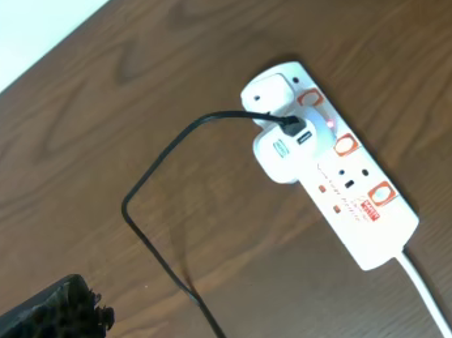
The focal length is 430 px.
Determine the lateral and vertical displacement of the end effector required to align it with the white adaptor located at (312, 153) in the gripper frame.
You'd move 17 millimetres right and 85 millimetres down.
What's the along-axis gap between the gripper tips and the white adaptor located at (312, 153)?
I'd say 250 millimetres.
